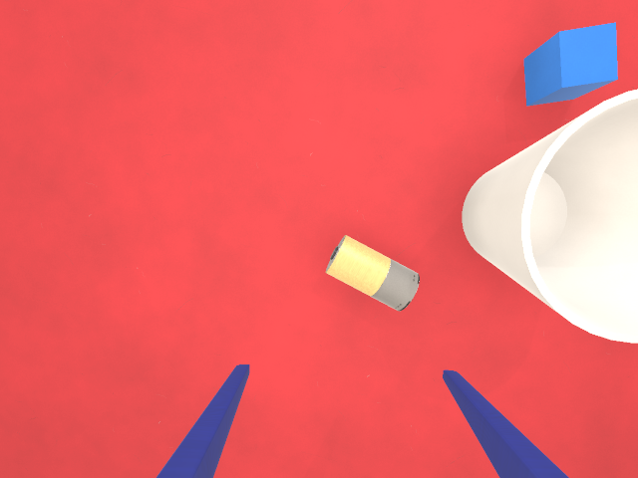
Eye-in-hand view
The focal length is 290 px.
The cup at (569, 219) is less than 13 centimeters from camera, true? Answer in JSON.
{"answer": false}
Would you say the block at (571, 64) is behind the spot at pixel (172, 32), depth-wise, from the camera's view? Answer in JSON.
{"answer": false}
Tell me if the battery at (373, 273) is nearer to the camera than 39 centimeters. Answer in JSON.
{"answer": true}
Can you tell me whether the spot at pixel (478, 214) or the spot at pixel (163, 69) is closer to the camera? Answer in JSON.
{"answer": "spot at pixel (478, 214)"}
Depth estimate for the spot at pixel (93, 206), please. Use cm. Answer in JSON.
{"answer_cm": 19.4}
What's the z-distance of the spot at pixel (307, 202) from the camera, in cm? Answer in JSON.
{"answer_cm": 18.8}
Find the depth of the spot at pixel (539, 70). Use cm. Answer in JSON.
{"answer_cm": 16.3}
